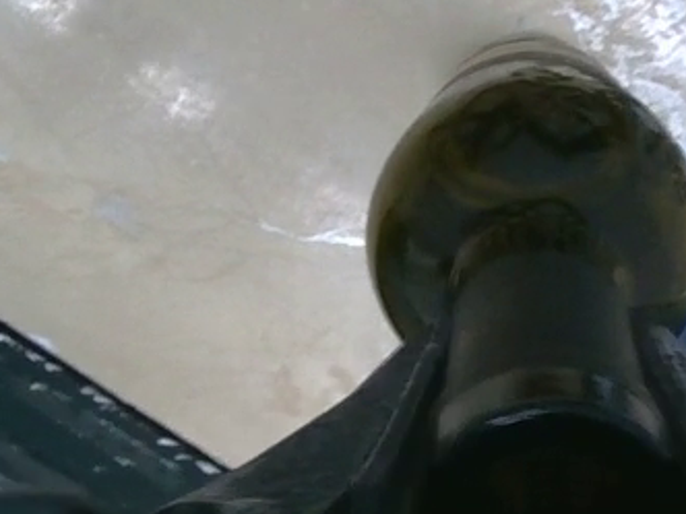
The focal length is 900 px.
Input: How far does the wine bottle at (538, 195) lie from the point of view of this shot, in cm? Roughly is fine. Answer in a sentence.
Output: The z-distance from the camera to the wine bottle at (538, 195) is 17 centimetres.
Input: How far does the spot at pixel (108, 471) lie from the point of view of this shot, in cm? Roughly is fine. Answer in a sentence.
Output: The z-distance from the camera to the spot at pixel (108, 471) is 44 centimetres.
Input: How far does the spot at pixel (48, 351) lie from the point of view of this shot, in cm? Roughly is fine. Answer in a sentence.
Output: The z-distance from the camera to the spot at pixel (48, 351) is 43 centimetres.
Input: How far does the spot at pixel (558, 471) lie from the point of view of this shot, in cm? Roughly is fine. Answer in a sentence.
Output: The z-distance from the camera to the spot at pixel (558, 471) is 9 centimetres.
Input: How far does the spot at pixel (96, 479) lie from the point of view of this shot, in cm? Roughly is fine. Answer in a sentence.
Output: The z-distance from the camera to the spot at pixel (96, 479) is 44 centimetres.
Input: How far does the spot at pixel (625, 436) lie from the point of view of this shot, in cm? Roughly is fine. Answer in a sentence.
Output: The z-distance from the camera to the spot at pixel (625, 436) is 9 centimetres.
